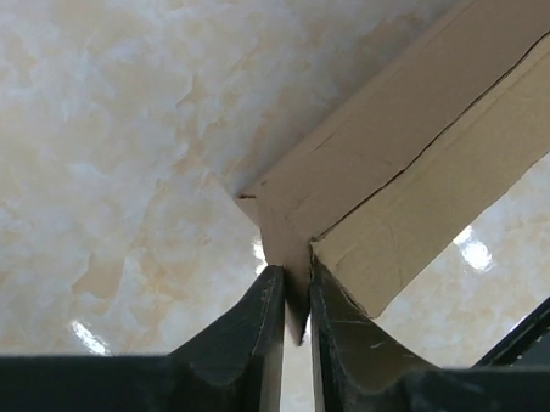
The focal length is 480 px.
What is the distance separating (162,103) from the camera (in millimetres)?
346

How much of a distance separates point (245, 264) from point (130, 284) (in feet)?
0.274

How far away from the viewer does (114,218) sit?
0.344 m

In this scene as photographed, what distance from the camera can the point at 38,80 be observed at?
0.336 meters

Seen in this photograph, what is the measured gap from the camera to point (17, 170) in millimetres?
336

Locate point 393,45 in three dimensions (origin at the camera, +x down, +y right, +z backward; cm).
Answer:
(-12.3, 9.1, -36.3)

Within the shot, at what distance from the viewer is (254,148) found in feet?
1.160

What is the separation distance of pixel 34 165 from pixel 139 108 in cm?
8.2

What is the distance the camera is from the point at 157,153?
0.346 m

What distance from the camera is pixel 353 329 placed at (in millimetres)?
92

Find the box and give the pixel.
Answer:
(469, 106)

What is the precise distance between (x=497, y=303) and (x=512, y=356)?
0.047 meters

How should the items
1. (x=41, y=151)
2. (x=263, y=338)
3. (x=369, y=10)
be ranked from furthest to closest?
(x=369, y=10), (x=41, y=151), (x=263, y=338)

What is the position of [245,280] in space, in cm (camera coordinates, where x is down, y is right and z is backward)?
(5.5, -2.2, -35.5)

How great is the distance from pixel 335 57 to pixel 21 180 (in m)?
0.242

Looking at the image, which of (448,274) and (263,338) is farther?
(448,274)

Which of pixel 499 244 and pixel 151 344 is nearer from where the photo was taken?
pixel 151 344

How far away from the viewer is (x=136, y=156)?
1.130 ft
